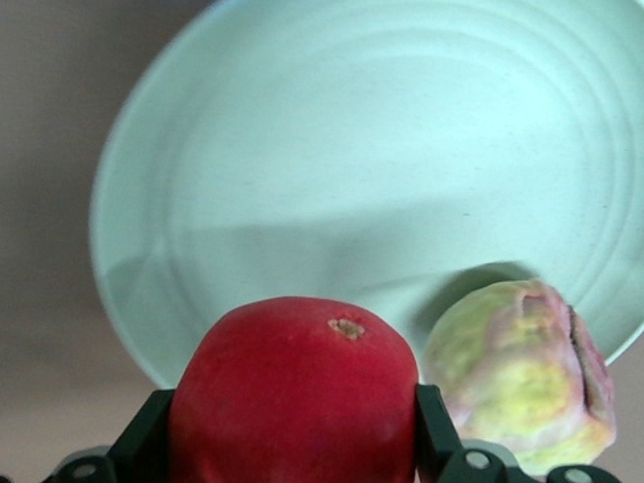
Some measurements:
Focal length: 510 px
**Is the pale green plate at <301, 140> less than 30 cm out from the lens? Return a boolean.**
true

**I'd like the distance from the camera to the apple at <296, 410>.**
12 cm

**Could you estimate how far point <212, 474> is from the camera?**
12 cm

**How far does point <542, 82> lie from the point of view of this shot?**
18 cm

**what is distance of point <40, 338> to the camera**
23 cm

